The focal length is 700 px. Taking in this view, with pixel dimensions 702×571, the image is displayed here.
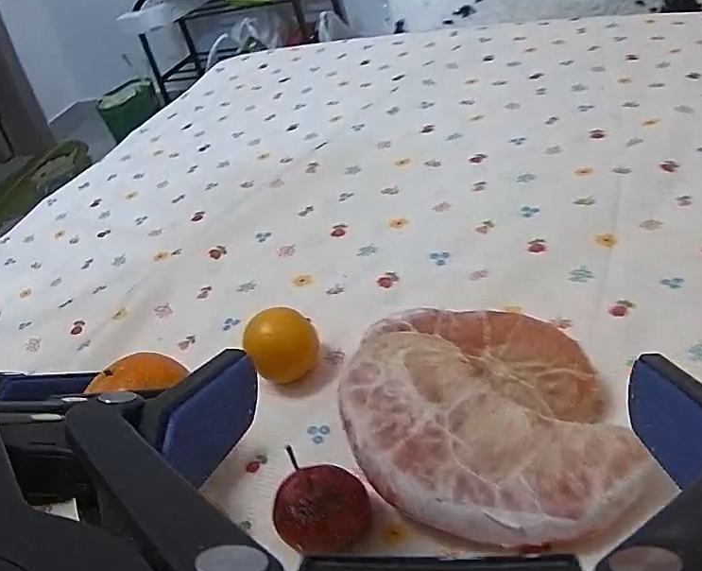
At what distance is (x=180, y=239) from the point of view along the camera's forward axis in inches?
13.09

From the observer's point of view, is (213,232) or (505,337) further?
(213,232)

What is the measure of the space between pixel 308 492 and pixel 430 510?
0.105 ft

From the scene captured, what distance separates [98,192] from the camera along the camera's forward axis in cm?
40.3

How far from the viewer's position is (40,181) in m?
2.413

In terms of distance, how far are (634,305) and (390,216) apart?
0.381 ft

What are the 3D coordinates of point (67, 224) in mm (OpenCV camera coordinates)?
(-163, -31, 380)

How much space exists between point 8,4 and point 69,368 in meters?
2.697

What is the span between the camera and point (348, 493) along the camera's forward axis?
0.176m

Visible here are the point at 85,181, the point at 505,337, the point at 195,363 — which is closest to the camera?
the point at 505,337

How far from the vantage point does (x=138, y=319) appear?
0.287 m

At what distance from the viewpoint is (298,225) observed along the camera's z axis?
1.023 ft

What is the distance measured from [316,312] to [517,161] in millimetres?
115

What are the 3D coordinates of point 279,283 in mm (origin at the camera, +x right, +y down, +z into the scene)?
(-29, -1, 282)

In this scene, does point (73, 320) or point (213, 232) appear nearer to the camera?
point (73, 320)

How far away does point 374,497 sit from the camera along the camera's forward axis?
190mm

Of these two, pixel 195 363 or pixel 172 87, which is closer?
pixel 195 363

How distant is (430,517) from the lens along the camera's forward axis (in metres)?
0.166

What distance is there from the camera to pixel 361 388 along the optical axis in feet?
0.629

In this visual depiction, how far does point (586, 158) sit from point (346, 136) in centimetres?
13.0

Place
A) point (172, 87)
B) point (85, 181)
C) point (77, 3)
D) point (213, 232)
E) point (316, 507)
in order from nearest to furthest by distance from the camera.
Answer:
point (316, 507) < point (213, 232) < point (85, 181) < point (172, 87) < point (77, 3)

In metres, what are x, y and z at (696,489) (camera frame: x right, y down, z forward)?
(0.037, 0.023, 0.068)

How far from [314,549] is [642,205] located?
0.573 ft
